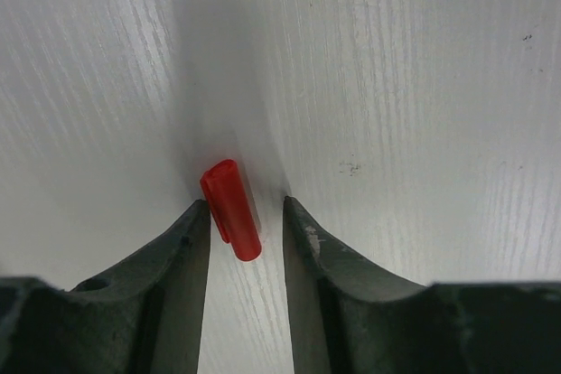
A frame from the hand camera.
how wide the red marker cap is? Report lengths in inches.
0.5 inches
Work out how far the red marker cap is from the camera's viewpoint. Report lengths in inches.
5.3 inches
